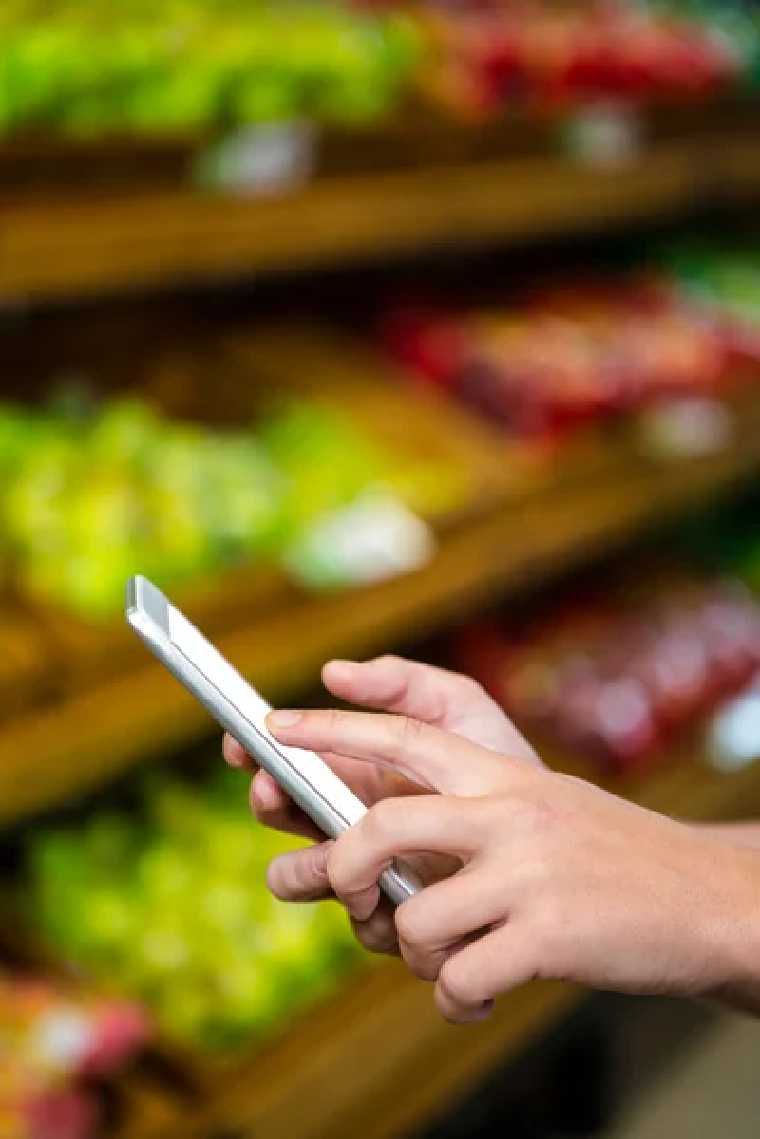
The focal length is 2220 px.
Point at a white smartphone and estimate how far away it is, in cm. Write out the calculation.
Location: (249, 722)
Opposite edges: (128, 585), (413, 893)
Apparent span = sqrt((413 - 128)^2 + (893 - 585)^2) = 420 px
Physical span: about 14.4 cm
Depth = focal length * physical span / apparent span = 2220 * 14.4 / 420 = 76.1 cm
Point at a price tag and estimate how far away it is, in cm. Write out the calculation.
Location: (361, 545)
Opposite edges: (285, 564), (428, 526)
Apparent span = sqrt((428 - 285)^2 + (564 - 526)^2) = 148 px
Physical span: about 10.5 cm
Depth = focal length * physical span / apparent span = 2220 * 10.5 / 148 = 157.5 cm
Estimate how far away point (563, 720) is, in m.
1.887
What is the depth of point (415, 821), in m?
0.736
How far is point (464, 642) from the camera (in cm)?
201.2
